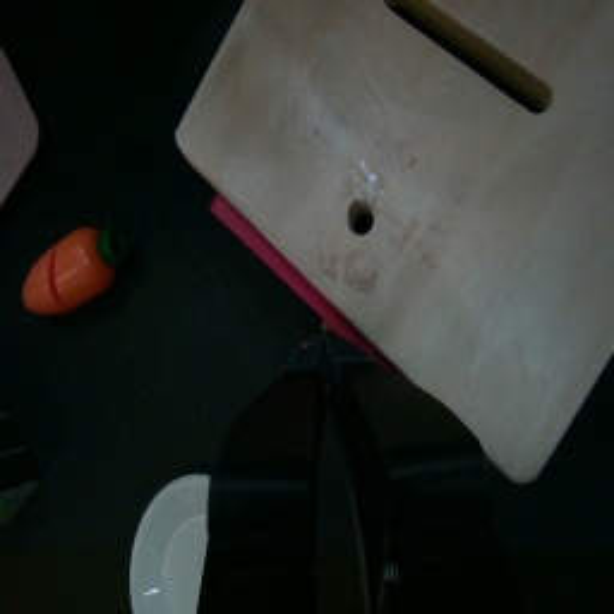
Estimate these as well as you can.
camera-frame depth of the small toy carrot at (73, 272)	24.8 cm
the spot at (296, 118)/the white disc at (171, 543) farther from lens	the white disc at (171, 543)
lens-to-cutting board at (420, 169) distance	12.1 cm
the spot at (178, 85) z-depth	27.5 cm
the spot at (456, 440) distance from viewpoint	7.6 cm
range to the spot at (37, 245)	29.1 cm
